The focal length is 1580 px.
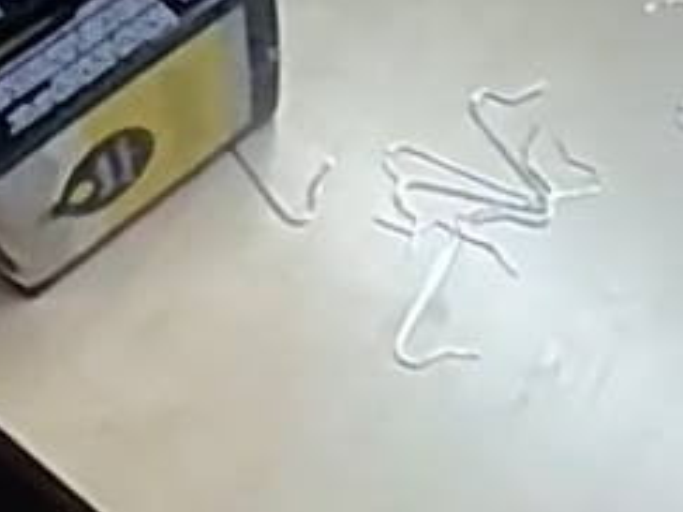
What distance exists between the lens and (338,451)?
329 mm

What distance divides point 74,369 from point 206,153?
0.185ft

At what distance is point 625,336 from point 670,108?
5.8cm

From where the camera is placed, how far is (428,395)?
1.095 ft

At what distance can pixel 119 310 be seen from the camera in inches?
13.33

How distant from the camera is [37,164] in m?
0.299

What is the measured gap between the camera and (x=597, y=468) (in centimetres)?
32.9

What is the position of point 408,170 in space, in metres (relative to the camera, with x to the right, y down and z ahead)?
(0.015, -0.019, 0.355)

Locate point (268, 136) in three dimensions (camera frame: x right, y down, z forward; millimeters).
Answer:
(-17, -27, 355)

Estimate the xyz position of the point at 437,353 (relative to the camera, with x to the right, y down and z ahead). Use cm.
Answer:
(2.0, 2.1, 33.8)

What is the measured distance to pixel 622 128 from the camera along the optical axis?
36.3 centimetres

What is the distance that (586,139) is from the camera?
36.2 centimetres

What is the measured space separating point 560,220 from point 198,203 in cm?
8.1

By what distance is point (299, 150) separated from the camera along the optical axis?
35.5cm

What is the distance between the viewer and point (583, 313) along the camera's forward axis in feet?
1.131
